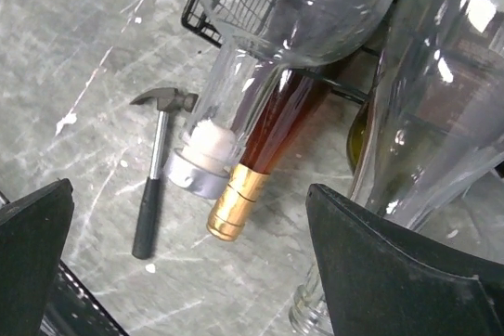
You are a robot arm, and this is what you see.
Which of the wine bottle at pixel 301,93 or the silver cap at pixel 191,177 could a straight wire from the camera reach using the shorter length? the silver cap
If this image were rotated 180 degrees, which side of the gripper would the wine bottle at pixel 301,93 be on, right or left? left
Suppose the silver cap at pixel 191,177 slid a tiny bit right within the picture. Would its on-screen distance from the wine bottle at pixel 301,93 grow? no
